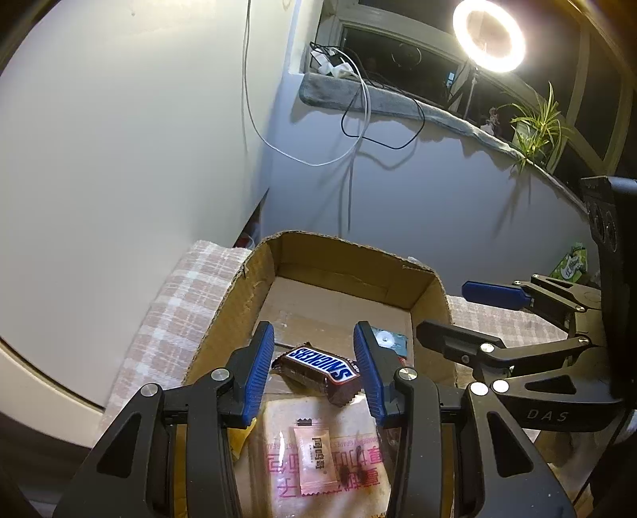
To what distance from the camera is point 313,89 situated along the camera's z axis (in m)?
0.447

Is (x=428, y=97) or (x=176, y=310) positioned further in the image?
(x=428, y=97)

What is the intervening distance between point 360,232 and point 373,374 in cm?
64.5

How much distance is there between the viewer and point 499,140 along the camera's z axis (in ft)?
1.466

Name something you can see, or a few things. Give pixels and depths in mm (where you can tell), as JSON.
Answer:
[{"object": "pink packet", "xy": [315, 458], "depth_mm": 106}, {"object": "open cardboard box", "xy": [346, 247], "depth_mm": 225}, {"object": "green pack", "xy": [571, 267]}, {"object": "teal wrapped candy", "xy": [388, 341]}]

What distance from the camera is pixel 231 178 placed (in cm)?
36.9

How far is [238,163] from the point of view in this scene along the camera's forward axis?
380mm

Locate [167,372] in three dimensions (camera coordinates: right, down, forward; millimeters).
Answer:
(-123, 91, 166)

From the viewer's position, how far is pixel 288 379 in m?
0.168

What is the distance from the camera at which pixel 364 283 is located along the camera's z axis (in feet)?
0.814

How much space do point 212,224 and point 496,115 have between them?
40.07 inches

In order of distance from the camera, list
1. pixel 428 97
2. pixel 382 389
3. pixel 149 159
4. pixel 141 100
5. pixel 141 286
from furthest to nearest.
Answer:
1. pixel 428 97
2. pixel 141 286
3. pixel 149 159
4. pixel 141 100
5. pixel 382 389

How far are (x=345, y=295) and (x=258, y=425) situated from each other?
161 mm

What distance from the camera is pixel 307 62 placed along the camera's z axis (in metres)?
0.514

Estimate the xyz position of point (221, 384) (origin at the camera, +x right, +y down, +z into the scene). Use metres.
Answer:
(-0.031, 0.040, 0.071)

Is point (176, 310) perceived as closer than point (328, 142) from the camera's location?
Yes

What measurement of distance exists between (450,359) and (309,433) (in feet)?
0.294

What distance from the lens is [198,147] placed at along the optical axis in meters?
0.238
